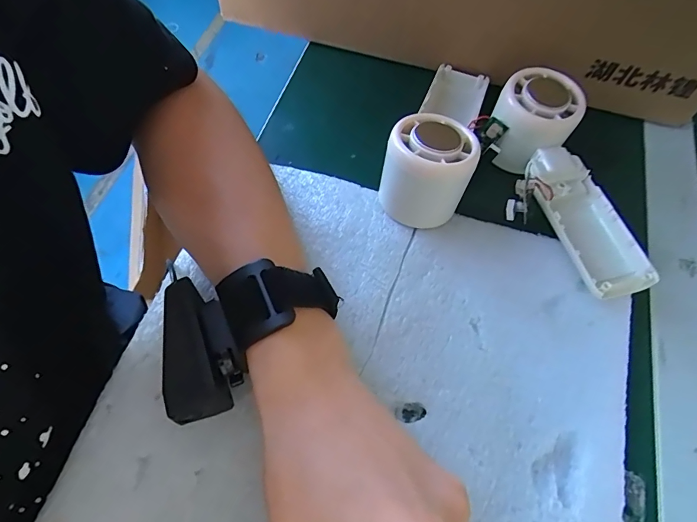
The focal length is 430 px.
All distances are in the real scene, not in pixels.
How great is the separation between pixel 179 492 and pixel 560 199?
29.1 cm

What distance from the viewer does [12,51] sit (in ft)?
0.558

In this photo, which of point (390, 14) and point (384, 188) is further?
point (390, 14)

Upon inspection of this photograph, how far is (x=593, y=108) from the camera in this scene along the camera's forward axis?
0.366 metres

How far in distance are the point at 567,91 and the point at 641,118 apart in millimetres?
113

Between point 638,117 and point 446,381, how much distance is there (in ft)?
0.964

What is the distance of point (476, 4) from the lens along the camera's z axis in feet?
0.815

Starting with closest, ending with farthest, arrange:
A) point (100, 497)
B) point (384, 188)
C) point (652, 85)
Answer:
1. point (100, 497)
2. point (384, 188)
3. point (652, 85)

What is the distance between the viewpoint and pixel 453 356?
253mm

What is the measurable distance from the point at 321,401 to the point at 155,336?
127mm

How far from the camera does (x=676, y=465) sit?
0.800 ft

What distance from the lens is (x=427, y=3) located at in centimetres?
31.6

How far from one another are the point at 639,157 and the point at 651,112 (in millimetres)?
38

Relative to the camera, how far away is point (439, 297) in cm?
26.8

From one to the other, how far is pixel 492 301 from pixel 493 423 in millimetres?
72

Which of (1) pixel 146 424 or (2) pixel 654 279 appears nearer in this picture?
(1) pixel 146 424

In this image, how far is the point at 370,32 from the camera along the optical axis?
1.476 ft

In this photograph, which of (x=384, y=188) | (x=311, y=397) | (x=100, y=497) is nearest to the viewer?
(x=311, y=397)

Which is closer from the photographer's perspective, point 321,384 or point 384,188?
point 321,384

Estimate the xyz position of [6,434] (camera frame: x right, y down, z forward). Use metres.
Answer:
(-0.147, 0.075, 0.184)

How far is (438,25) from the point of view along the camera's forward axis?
32.8cm

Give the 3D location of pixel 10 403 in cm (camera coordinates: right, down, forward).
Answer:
(-14.6, 6.2, 18.5)

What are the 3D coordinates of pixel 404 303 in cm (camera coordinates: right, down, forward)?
(3.5, 2.6, 26.4)
